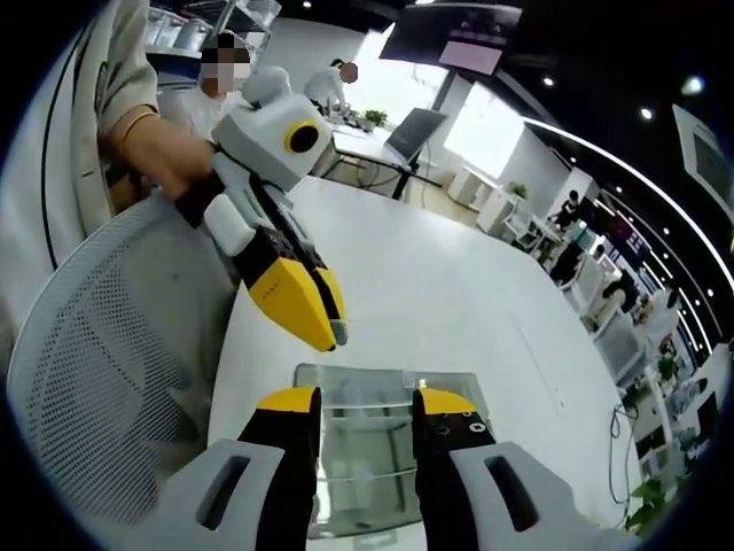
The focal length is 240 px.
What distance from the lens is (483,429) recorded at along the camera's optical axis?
64 mm

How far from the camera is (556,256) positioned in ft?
10.421

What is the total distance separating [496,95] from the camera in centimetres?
340.2

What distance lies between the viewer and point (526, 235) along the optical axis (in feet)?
9.516

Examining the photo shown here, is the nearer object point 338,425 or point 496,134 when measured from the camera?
point 338,425

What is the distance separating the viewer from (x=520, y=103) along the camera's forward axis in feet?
11.020

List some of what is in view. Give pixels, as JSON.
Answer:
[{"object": "box", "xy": [380, 395]}]

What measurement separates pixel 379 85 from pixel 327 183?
4.177 m

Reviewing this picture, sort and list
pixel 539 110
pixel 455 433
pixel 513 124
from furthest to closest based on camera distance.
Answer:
1. pixel 513 124
2. pixel 539 110
3. pixel 455 433

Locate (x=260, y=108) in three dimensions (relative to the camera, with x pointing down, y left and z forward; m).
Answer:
(-0.114, 0.071, 0.119)

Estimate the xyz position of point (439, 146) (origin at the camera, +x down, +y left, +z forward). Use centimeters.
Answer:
(-268.3, -144.2, 417.7)

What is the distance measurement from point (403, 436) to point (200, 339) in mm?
248

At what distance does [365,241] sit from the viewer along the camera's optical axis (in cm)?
50.0

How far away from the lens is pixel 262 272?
11.0cm

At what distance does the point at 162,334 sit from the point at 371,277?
330 mm

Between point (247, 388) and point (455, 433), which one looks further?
point (247, 388)

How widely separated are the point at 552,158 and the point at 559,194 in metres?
0.926

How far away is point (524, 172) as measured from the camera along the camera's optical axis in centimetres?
429.1
